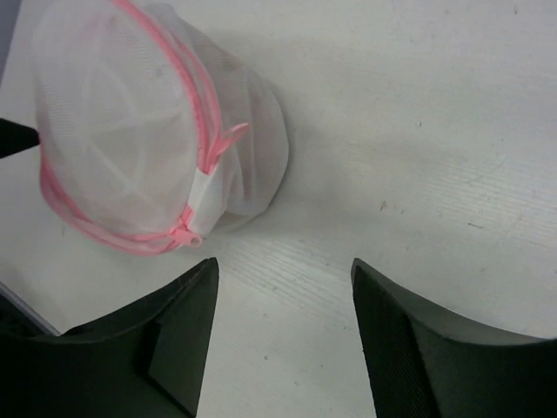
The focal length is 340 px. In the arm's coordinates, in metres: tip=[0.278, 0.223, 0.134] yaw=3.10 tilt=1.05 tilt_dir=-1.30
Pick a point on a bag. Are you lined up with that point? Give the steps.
Bag: at (239, 165)
Where the gripper would land, going straight down: (361, 252)
Offset right in the image ~ -0.057 m
Offset up in the image ~ 0.057 m
Image right, in the arm's axes = (cos(yaw), sin(yaw)) = (cos(3.10), sin(3.10)) = (-0.999, 0.042)
Image up, in the arm's axes = (-sin(yaw), cos(yaw)) = (-0.042, -0.999)
Move = offset right * image right + offset up * image up = -0.057 * (-0.999, 0.042) + 0.057 * (-0.042, -0.999) = (0.055, -0.059) m
Target = tip + move = (0.278, 0.223) + (0.055, -0.059) = (0.333, 0.164) m
Distance to move = sqrt(0.055**2 + (-0.059)**2) = 0.081 m
Lined up (within 0.02 m)? 0.081 >= 0.02, so no
